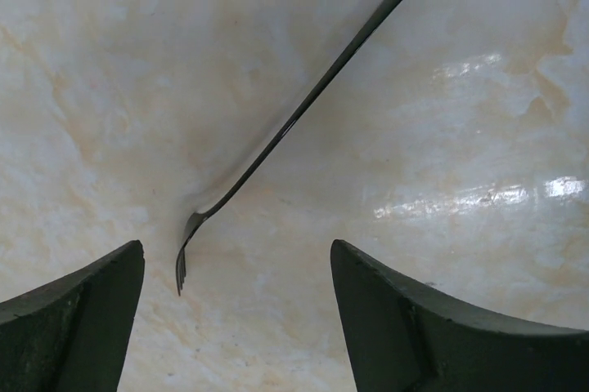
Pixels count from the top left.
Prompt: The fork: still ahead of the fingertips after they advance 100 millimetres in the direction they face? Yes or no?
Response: no

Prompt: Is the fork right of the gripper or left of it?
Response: left

